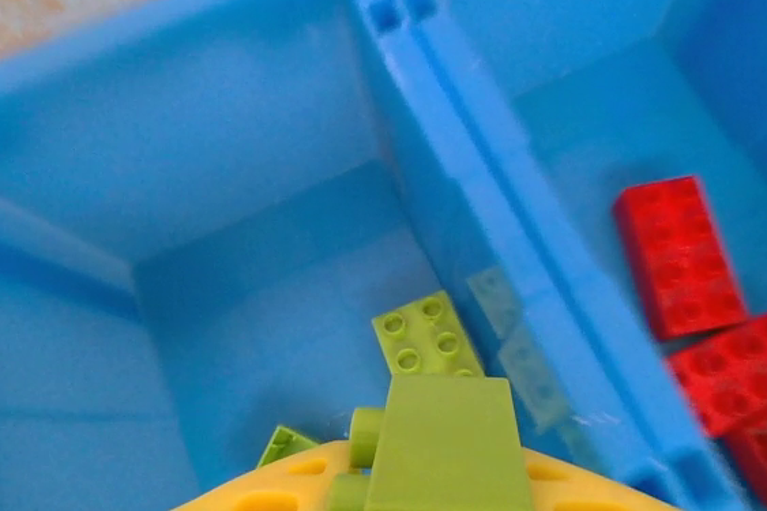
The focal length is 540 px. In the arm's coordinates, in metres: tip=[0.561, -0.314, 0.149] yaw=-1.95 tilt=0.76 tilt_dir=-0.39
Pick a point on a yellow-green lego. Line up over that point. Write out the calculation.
Yellow-green lego: pixel (444, 485)
Spot straight below the gripper: (430, 473)
Offset right in the picture ≈ 0.002 m
Offset up in the picture ≈ 0.000 m
Picture right, in the arm's axes = (cos(yaw), sin(yaw)) = (cos(-1.95), sin(-1.95)) = (-0.370, -0.929)
Picture up, in the arm's axes = (-sin(yaw), cos(yaw)) = (0.929, -0.370)
Move = offset right × picture right + offset up × picture up = 0.002 × (-0.370, -0.929) + 0.000 × (0.929, -0.370) = (-0.001, -0.002) m
Target = tip + move = (0.561, -0.314) + (-0.001, -0.002) = (0.560, -0.316) m
Length of the move = √((-0.001)² + (-0.002)²) = 0.002 m
Lined up before the move (within 0.02 m)? 0.002 < 0.02, so yes
